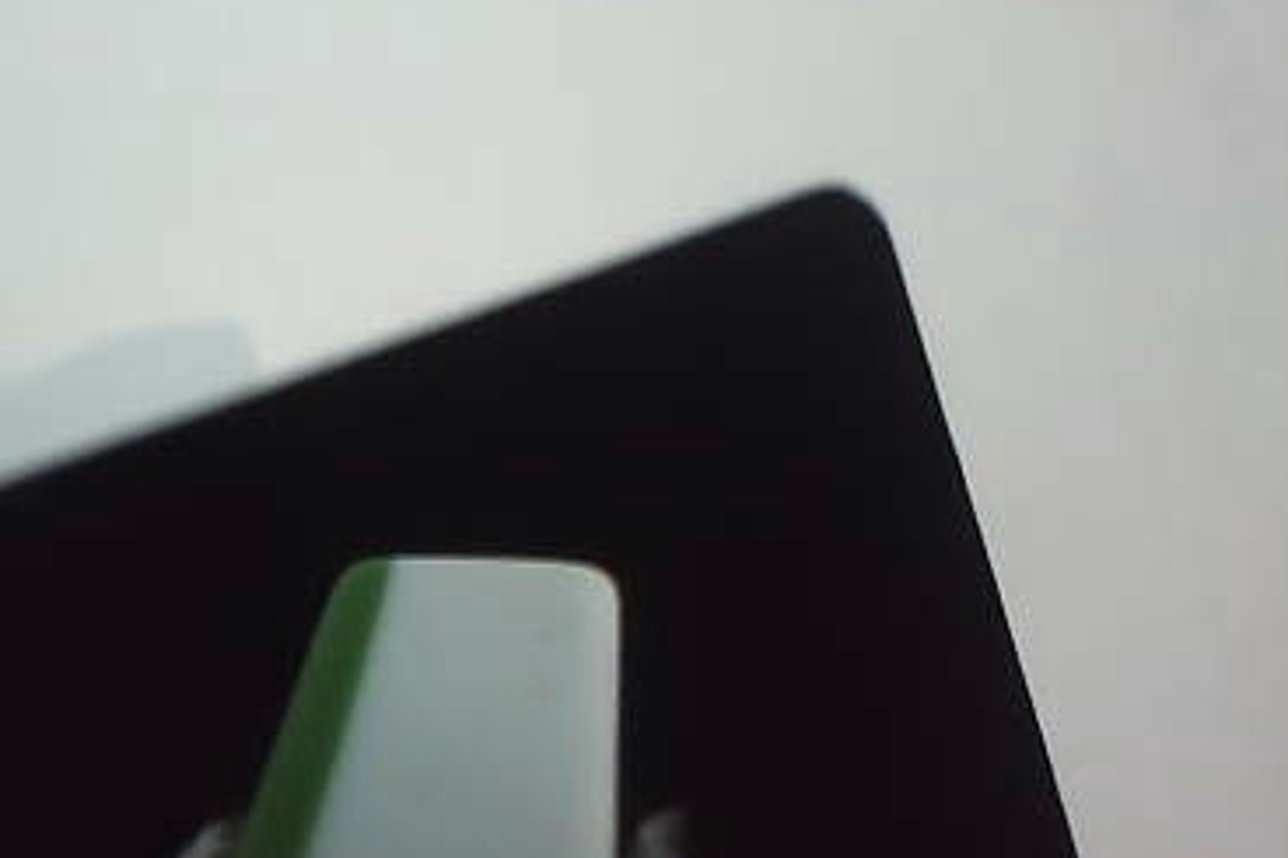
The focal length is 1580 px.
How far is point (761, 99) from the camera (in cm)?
29.6
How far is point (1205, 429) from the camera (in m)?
0.378
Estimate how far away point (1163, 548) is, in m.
0.358
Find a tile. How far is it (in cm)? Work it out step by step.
Position in the image: (456, 789)
Edge pixels: (235, 826), (617, 831)
Span in the image = √((617 − 235)² + (831 − 826)²) = 382 px
Actual span ≈ 2.2 cm
Depth = focal length × actual span / span in the image = 1580 × 2.2 / 382 = 9.1 cm
